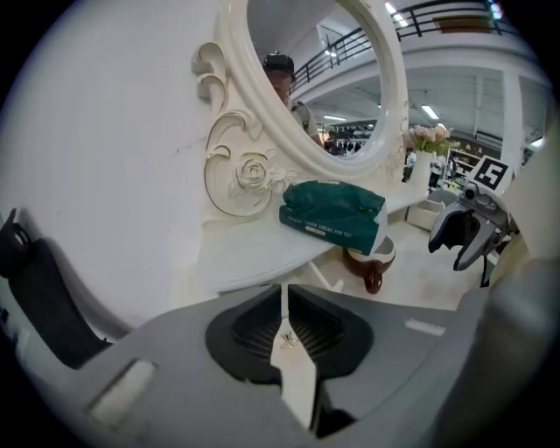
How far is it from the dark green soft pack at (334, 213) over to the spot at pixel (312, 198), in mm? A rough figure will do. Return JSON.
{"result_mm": 39}
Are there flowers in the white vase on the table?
Yes, there are flowers in the white vase.
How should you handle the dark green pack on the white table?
Grip it gently around its middle so you don't crush or tear the soft packaging.
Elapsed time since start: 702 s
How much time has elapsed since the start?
702 seconds
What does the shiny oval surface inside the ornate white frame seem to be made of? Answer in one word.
Glass
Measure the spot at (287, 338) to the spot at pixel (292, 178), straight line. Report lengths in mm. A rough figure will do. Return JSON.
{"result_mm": 261}
